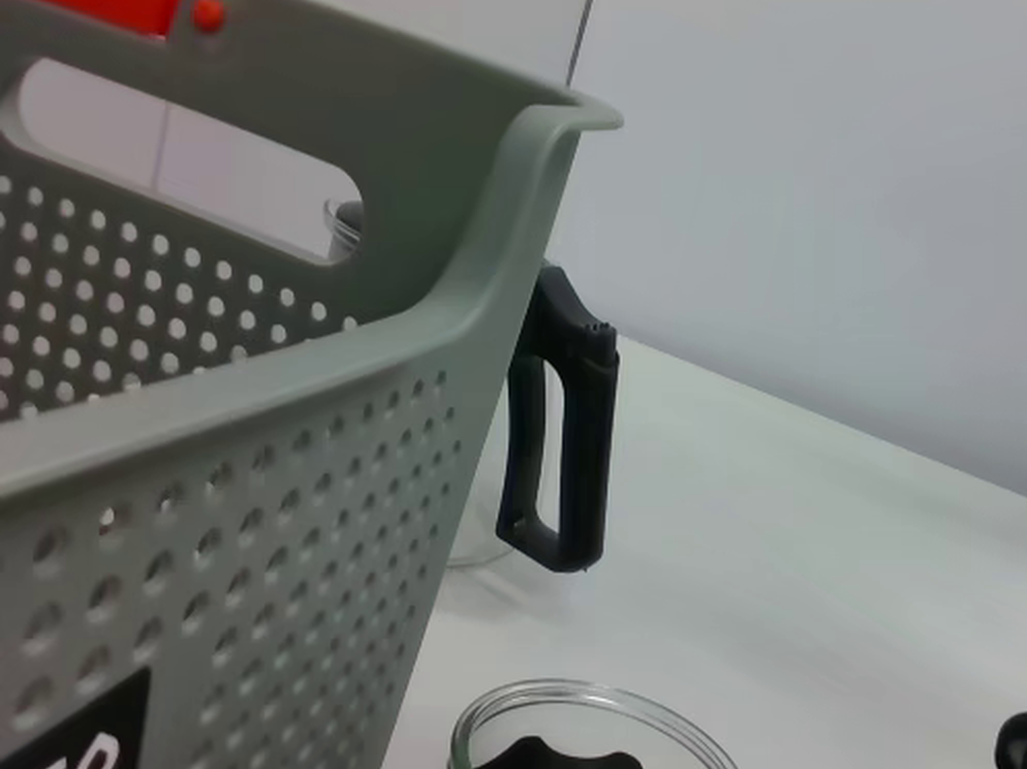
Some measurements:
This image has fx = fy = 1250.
What is the distance between the camera and the black handle near column 563, row 335?
[A] 43.9 centimeters [B] 73.5 centimeters
[A] 43.9 centimeters

I need the length of the black handle near column 563, row 335.
[A] 20.8 centimeters [B] 5.1 centimeters [C] 10.3 centimeters
[C] 10.3 centimeters

